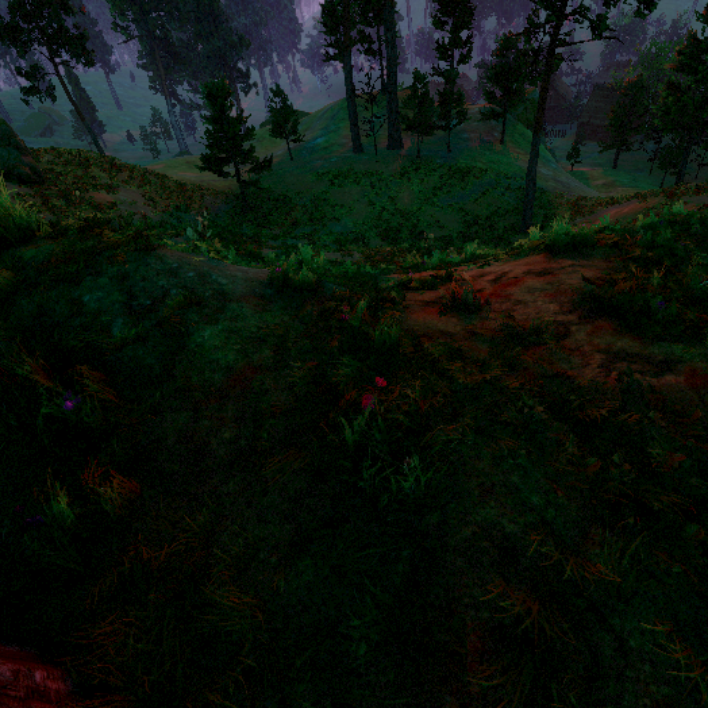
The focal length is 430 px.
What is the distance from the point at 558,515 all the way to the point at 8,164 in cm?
3002

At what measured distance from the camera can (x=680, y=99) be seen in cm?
3410

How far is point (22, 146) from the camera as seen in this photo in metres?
23.6

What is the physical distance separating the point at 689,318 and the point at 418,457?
3.16m

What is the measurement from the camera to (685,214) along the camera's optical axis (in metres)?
8.00

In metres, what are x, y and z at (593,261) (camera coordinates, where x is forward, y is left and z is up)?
(5.07, -2.87, 1.10)

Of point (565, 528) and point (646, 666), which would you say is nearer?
point (646, 666)

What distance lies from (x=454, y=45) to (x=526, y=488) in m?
56.3

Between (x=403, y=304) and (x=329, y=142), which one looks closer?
(x=403, y=304)

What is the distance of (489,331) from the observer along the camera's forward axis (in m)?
3.55

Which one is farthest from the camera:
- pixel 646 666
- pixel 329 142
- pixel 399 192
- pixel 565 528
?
pixel 329 142

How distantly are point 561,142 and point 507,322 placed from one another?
299 feet

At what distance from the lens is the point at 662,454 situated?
224cm

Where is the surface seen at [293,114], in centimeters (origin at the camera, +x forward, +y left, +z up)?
(3951, 535, 2166)

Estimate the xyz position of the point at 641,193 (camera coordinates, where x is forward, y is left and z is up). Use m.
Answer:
(28.11, -19.12, 10.64)

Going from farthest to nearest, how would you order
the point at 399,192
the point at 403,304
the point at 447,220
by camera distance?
the point at 399,192 > the point at 447,220 > the point at 403,304

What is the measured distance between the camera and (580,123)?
2997 inches

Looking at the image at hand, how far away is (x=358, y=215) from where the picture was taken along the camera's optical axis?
3187cm

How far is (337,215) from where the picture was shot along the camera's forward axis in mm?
32171

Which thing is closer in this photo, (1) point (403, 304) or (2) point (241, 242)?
(1) point (403, 304)

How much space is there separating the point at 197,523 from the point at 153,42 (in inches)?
3868

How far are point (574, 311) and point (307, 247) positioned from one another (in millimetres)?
4809

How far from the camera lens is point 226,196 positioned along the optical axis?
34919mm
